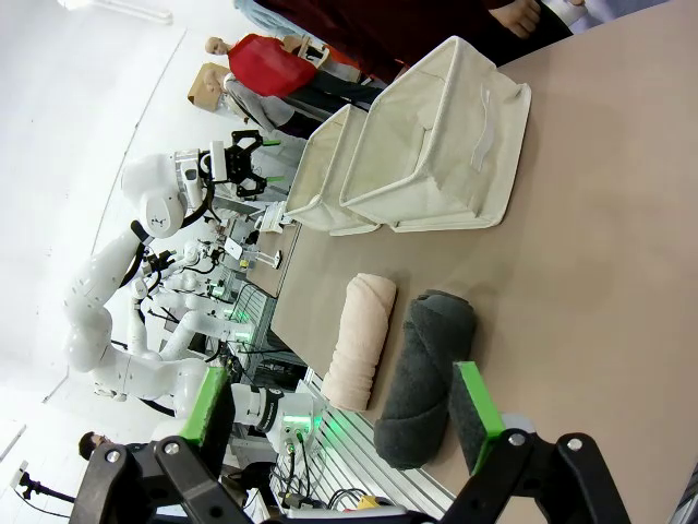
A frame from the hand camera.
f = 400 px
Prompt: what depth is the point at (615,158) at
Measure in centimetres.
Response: 32.7 centimetres

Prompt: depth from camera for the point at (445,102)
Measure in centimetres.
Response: 41.6 centimetres

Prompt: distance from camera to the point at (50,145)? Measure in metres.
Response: 3.585 metres

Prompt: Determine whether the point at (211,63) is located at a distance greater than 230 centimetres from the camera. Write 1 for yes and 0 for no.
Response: 1

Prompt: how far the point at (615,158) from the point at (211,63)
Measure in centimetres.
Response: 498.3 centimetres

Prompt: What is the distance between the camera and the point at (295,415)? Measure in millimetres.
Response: 1056 millimetres

